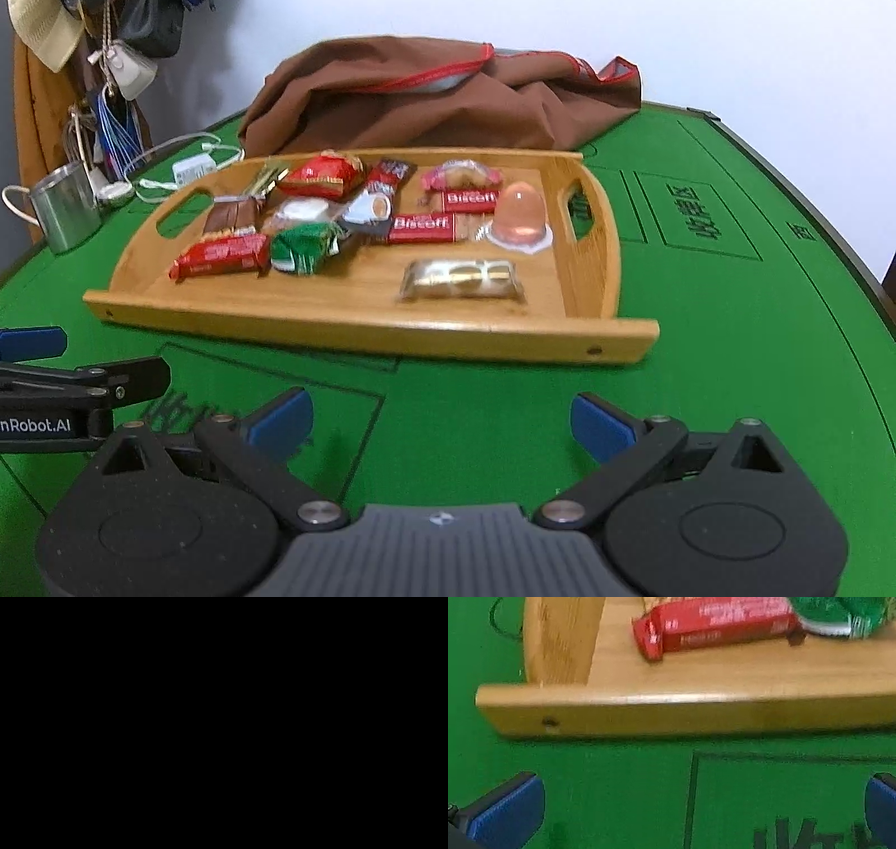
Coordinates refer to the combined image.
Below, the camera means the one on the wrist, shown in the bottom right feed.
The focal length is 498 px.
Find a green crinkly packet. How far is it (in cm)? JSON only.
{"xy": [848, 606], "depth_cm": 24.2}
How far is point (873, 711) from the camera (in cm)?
20.5
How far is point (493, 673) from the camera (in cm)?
24.5
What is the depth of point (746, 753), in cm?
20.6
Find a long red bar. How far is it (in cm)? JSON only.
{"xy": [715, 621], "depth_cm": 23.8}
